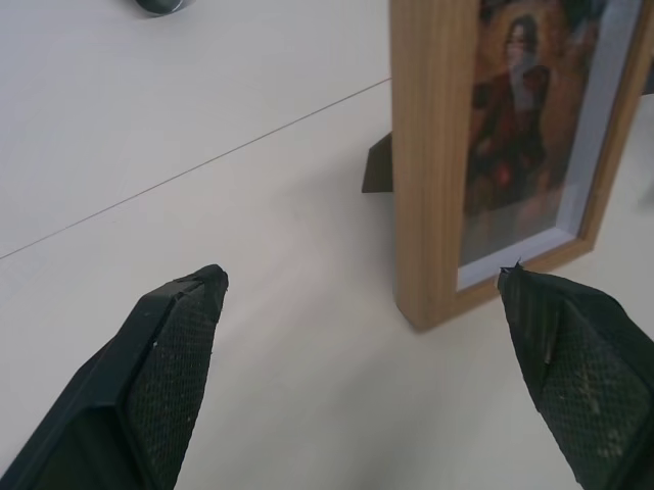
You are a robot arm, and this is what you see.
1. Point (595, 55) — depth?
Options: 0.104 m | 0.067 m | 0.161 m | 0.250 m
0.161 m
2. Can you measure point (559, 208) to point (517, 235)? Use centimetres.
2.7 cm
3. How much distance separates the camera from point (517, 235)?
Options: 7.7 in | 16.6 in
7.7 in
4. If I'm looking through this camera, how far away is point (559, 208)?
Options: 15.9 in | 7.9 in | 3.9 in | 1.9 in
7.9 in
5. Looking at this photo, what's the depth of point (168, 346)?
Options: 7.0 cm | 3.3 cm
7.0 cm
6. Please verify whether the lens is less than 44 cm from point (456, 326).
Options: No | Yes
Yes
